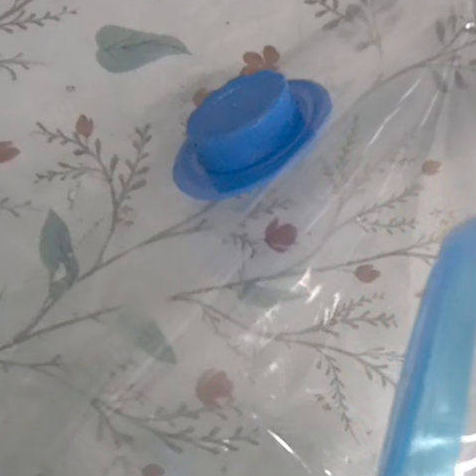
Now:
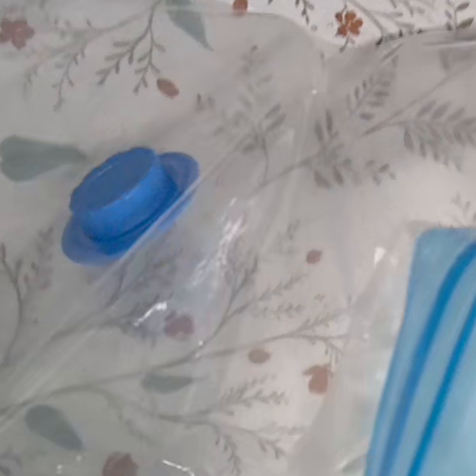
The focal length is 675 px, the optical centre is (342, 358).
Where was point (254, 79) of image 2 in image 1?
out of view
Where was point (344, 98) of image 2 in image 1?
out of view
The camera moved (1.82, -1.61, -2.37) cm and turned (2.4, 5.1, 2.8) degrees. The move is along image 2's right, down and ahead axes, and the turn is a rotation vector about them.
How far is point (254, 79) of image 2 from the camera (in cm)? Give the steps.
In image 1: out of view, so can't triangulate
Depth by eye ≈ 28.2 cm
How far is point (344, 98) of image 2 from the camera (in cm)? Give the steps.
In image 1: out of view, so can't triangulate
Depth by eye ≈ 28.6 cm
